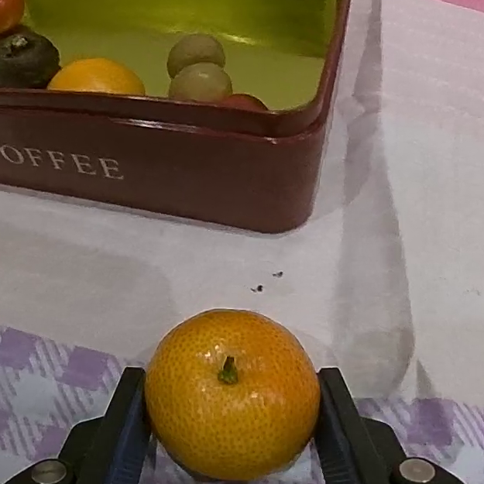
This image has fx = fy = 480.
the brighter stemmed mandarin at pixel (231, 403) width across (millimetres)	40
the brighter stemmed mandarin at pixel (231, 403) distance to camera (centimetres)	9.7
